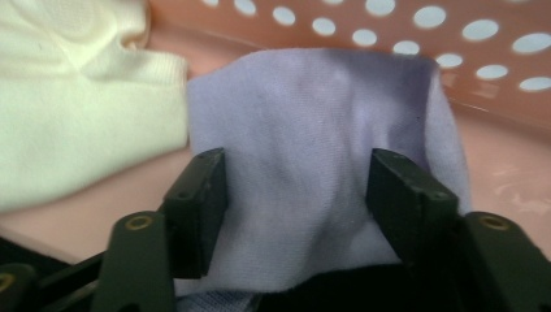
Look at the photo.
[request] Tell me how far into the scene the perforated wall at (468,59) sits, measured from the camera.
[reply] That's 9.2 cm.
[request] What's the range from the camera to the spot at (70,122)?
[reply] 10.4 cm.
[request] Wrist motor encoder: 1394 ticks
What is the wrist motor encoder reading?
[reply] 1394 ticks
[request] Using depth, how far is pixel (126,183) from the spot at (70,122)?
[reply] I get 3.0 cm.
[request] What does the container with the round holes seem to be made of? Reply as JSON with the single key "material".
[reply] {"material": "plastic"}
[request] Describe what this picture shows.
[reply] A dark robot gripper reaches over a piece of lavender fabric in a pinkish basket with holes in its side, with a pale cream piece of fabric to the left.
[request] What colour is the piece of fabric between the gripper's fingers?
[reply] Light purple
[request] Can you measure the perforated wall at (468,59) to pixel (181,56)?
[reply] Somewhere around 10.7 cm.
